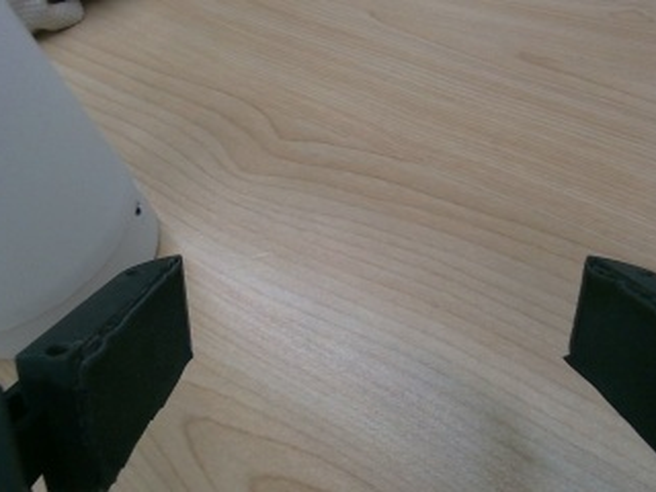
Prompt: From this vantage point, how far off is the point at 33,234? Roughly is fine. Reply in plain English.
Response: From the lens, the point at 33,234 is about 0.13 meters away.

Prompt: Please tell me the depth of the point at 146,365 as seen from the camera. Roughly is fine. Reply in plain English.
Response: By my estimate, the point at 146,365 is 0.08 meters from the camera.

Prompt: If I'm looking through this camera, how far away is the point at 556,308? Roughly is fine. Reply in plain English.
Response: The point at 556,308 sits 0.14 meters from the camera.

Prompt: What is the distance between the camera and the point at 58,443? Roughly is fine. Reply in plain English.
Response: The photo places the point at 58,443 at a depth of 0.06 meters.

Prompt: What is the distance between the camera and the point at 642,310? Roughly is fine. Reply in plain English.
Response: The point at 642,310 sits 0.07 meters from the camera.

Prompt: How far into the scene is the point at 103,271, counting from the camera? Roughly is fine. Reply in plain English.
Response: The point at 103,271 appears at a camera distance of 0.14 meters.

Prompt: Is distance camera to the point at 493,259 smaller than 0.066 meters? Reply YES or NO.
Response: NO.

Prompt: Tell me how far it is between the point at 58,443 and the point at 493,259. Roughly is fine. Reply in plain English.
Response: A string stretched from the point at 58,443 to the point at 493,259 would measure 0.14 meters.

